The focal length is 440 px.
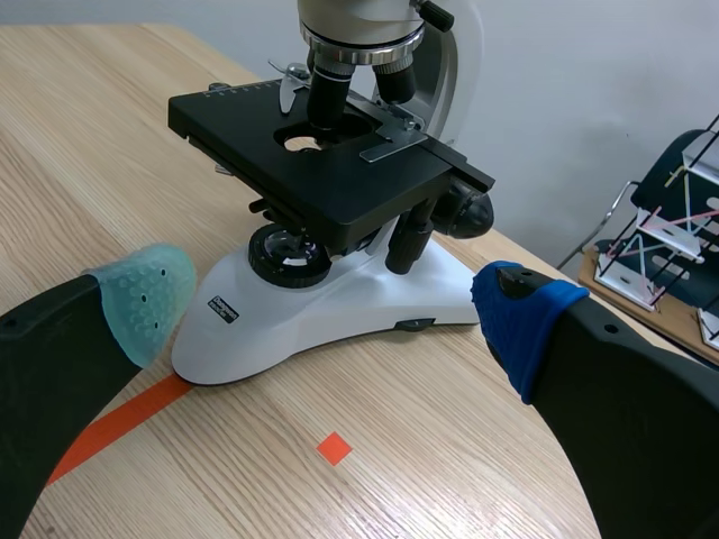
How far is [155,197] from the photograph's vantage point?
0.47 m

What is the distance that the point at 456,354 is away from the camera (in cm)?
42.4

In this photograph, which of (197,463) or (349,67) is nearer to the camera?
(349,67)

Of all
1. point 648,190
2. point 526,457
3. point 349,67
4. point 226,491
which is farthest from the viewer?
point 648,190

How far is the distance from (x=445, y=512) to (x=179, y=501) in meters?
0.18

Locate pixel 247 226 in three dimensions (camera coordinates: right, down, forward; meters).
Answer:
(-0.128, -0.044, 0.474)

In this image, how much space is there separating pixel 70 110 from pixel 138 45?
25.8 cm

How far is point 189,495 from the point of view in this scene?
0.28 meters

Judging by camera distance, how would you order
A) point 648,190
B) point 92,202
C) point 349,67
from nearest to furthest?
point 349,67
point 92,202
point 648,190

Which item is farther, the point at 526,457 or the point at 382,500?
the point at 526,457

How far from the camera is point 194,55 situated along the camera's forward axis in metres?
0.76

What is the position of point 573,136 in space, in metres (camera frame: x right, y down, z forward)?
(0.603, -0.382, 1.272)

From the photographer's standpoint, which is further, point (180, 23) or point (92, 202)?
point (180, 23)

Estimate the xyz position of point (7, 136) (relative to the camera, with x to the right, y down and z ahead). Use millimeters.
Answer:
(-393, -143, 474)

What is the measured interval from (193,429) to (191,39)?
2.502 feet

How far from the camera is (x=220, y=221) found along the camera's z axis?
468 millimetres

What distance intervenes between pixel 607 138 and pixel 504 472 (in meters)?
1.23

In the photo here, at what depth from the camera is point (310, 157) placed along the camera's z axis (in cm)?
24.7

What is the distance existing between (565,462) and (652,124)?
1.23 meters

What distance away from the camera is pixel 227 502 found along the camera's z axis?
278mm

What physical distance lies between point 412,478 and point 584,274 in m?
0.97

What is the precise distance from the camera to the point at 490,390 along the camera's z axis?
0.40m

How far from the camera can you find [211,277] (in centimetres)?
33.1
